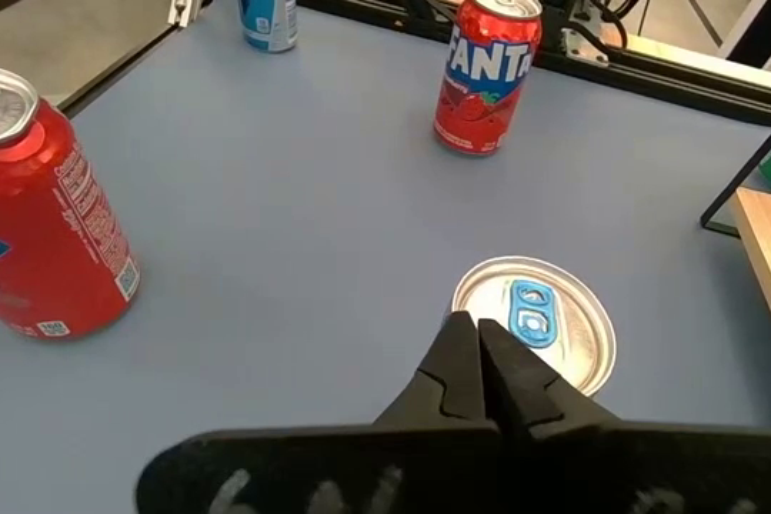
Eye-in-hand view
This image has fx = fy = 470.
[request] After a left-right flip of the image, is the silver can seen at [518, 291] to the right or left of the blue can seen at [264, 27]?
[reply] Left
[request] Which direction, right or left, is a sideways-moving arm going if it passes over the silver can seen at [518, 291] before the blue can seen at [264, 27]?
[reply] Left
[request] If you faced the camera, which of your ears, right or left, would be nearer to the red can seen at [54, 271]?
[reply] Right
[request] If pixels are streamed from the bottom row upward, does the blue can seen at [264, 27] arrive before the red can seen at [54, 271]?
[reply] No
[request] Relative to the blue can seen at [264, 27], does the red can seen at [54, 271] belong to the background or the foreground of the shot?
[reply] The foreground
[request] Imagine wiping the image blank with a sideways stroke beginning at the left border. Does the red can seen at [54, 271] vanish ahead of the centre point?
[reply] Yes
